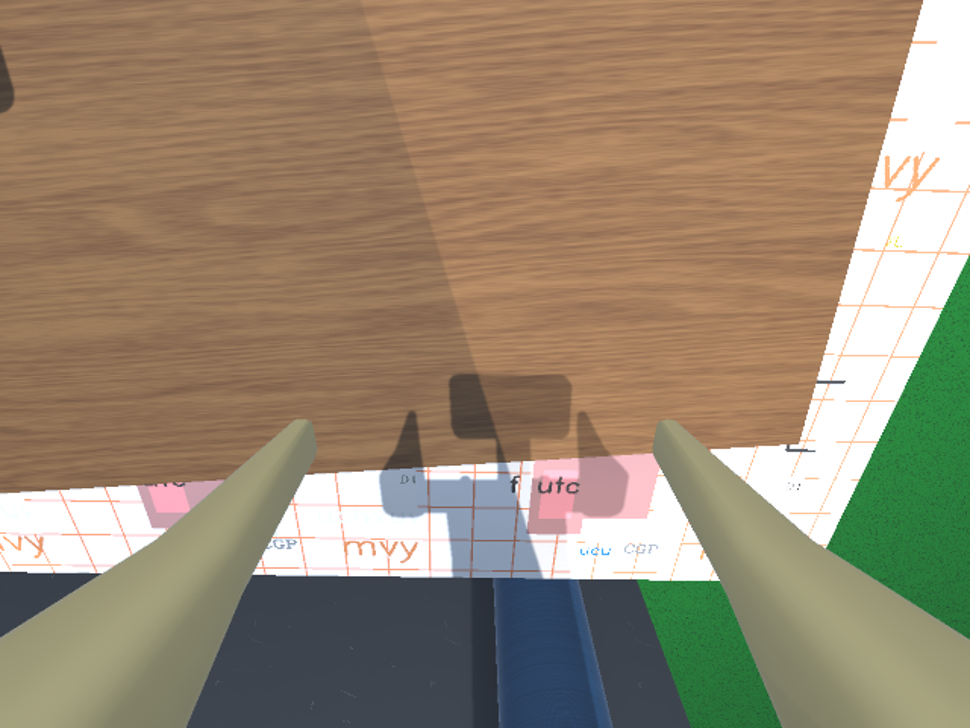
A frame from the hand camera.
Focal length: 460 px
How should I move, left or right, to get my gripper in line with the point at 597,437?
Right
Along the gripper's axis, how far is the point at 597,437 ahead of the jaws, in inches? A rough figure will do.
About 4 in
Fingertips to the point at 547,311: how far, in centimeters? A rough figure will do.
About 11 cm
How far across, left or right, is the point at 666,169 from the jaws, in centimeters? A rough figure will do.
Right: 7 cm
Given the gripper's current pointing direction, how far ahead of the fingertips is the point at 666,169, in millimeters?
About 103 mm
